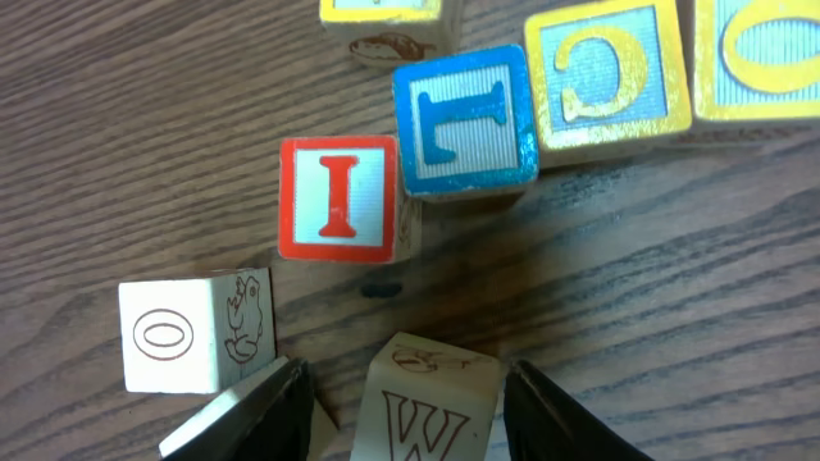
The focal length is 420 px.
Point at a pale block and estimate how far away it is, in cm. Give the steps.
Location: (433, 382)
Edge pixels: (364, 393), (490, 422)
Size in the image = sqrt((490 - 364)^2 + (422 - 393)^2) = 129 px
Actual size ≈ 3.0 cm
Depth = focal length * actual size / size in the image = 420 * 3.0 / 129 = 9.8 cm
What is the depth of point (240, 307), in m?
0.12
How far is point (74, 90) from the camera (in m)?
0.16
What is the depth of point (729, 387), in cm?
10.7
